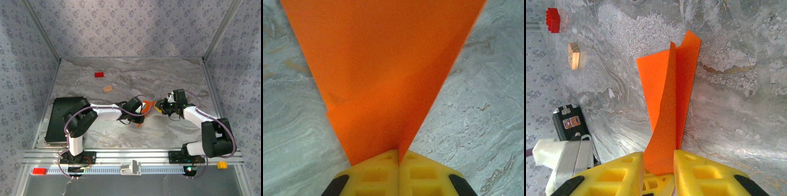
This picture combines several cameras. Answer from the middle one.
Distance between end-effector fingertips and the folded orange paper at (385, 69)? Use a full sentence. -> From the fingertips, the distance to the folded orange paper at (385, 69) comes to 2.0 inches.
